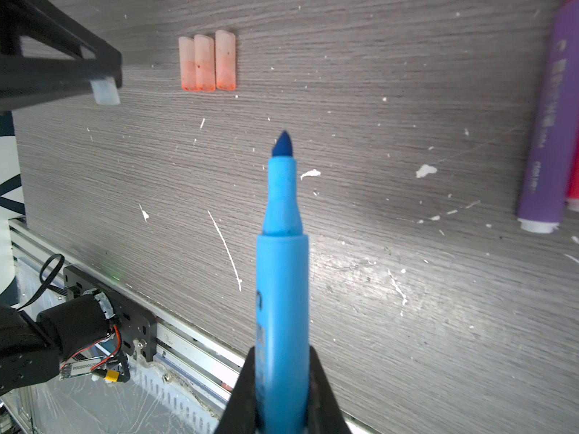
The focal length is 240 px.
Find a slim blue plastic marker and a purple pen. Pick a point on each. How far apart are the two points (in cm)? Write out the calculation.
Slim blue plastic marker: pixel (283, 243), depth ~ 6.3 cm
Purple pen: pixel (553, 143), depth ~ 11.4 cm
Gap in the image plane ~ 13.3 cm
Depth gap = 11.4 - 6.3 = 5.1 cm
Straight-line distance = sqrt(gap in the image plane**2 + depth gap**2) = sqrt(13.3**2 + 5.1**2) = 14.2 cm
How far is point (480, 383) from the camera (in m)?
0.156
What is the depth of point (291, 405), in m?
0.063
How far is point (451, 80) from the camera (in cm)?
13.7
